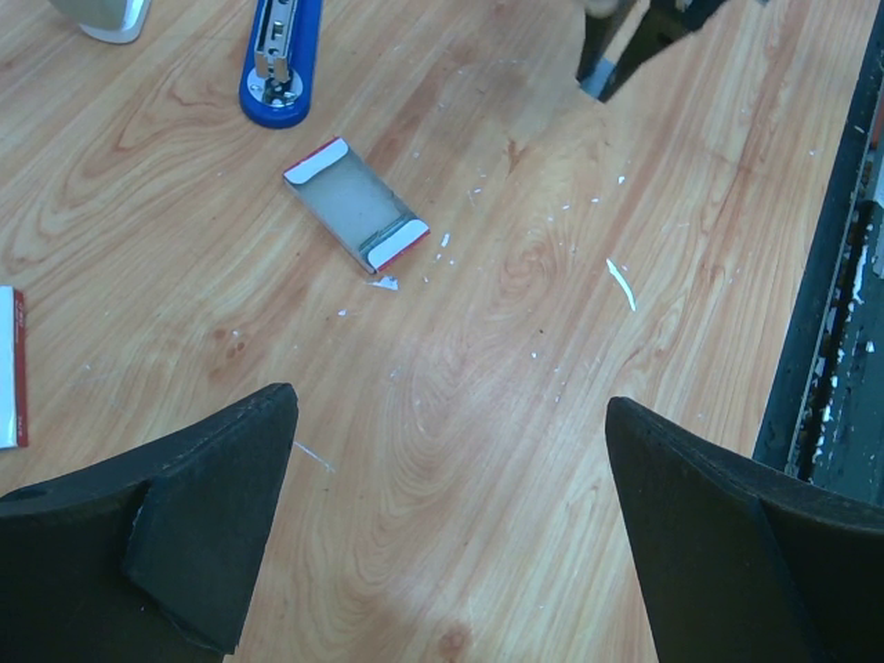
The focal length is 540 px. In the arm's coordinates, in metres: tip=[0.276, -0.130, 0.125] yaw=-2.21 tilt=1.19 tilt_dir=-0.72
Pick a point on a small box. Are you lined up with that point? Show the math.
Small box: at (14, 394)
Where the gripper would land if lowered straight down: (400, 447)
Offset right in the picture ≈ -0.162 m
Offset up in the picture ≈ 0.012 m
Picture right, in the arm's axes = (cos(yaw), sin(yaw)) = (cos(-2.21), sin(-2.21)) = (-0.597, -0.803)
Picture up, in the arm's axes = (-sin(yaw), cos(yaw)) = (0.803, -0.597)
Move = offset right × picture right + offset up × picture up = -0.162 × (-0.597, -0.803) + 0.012 × (0.803, -0.597) = (0.106, 0.123) m
New position = tip + move = (0.276, -0.130) + (0.106, 0.123) = (0.382, -0.007) m
Length of the move = √(0.106² + 0.123²) = 0.162 m
Lined up (within 0.02 m)? 0.162 ≥ 0.02, so no
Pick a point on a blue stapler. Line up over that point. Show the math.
Blue stapler: at (283, 42)
Where the gripper would land if lowered straight down: (400, 447)
Offset right in the picture ≈ -0.075 m
Offset up in the picture ≈ 0.197 m
Picture right, in the arm's axes = (cos(yaw), sin(yaw)) = (cos(-2.21), sin(-2.21)) = (-0.597, -0.803)
Picture up, in the arm's axes = (-sin(yaw), cos(yaw)) = (0.803, -0.597)
Move = offset right × picture right + offset up × picture up = -0.075 × (-0.597, -0.803) + 0.197 × (0.803, -0.597) = (0.203, -0.057) m
New position = tip + move = (0.276, -0.130) + (0.203, -0.057) = (0.479, -0.187) m
Length of the move = √(0.203² + (-0.057)²) = 0.211 m
Lined up already (within 0.02 m)? 0.211 ≥ 0.02, so no
